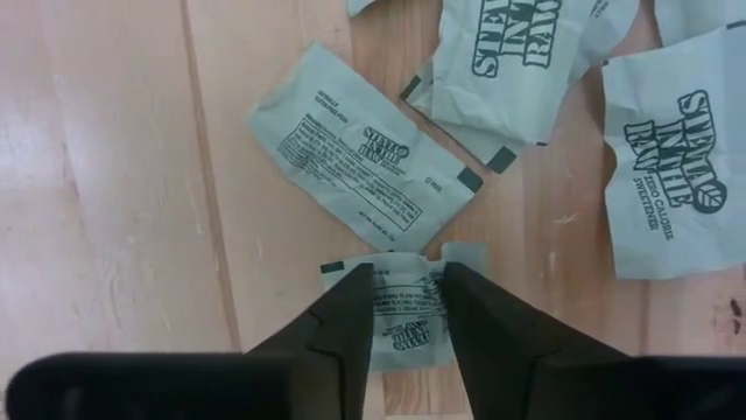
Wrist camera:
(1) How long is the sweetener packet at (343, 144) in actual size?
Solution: 0.059m
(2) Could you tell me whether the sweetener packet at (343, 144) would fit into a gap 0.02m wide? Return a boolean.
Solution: False
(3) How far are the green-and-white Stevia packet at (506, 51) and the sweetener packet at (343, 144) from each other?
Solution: 0.047m
